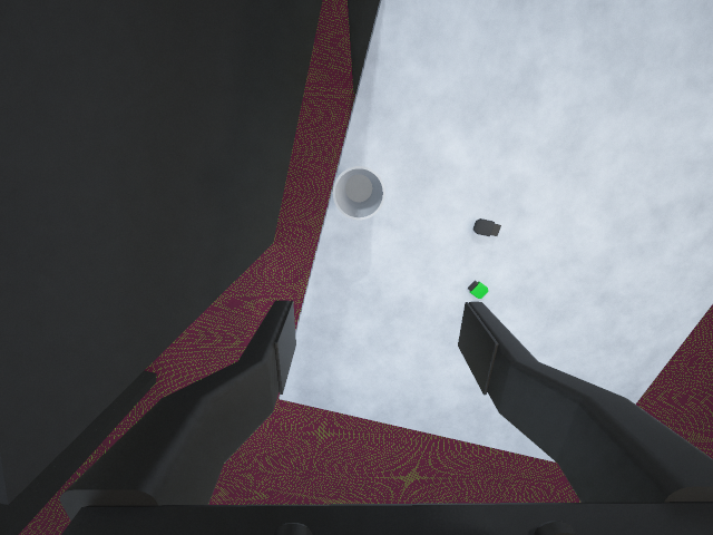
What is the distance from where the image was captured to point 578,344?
1.798 feet

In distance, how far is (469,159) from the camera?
1.449 ft

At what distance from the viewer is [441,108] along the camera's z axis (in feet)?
1.375

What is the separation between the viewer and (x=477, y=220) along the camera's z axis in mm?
467

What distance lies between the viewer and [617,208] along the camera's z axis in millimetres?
465

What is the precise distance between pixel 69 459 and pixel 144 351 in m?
1.195

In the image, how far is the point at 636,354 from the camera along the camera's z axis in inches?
21.84

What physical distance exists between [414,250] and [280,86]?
0.758 meters

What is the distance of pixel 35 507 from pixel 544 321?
5.786ft

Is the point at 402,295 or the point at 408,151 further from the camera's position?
the point at 402,295

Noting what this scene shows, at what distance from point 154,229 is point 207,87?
26.7 centimetres

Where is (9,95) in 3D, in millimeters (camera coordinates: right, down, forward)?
(-285, -141, 247)

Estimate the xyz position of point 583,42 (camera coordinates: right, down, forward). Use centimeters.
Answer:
(29.6, -29.3, 39.2)

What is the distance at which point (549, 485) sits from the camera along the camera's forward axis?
2028mm

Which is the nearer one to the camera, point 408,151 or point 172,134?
point 408,151

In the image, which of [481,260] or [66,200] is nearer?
[66,200]

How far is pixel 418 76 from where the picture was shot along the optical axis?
1.332 ft
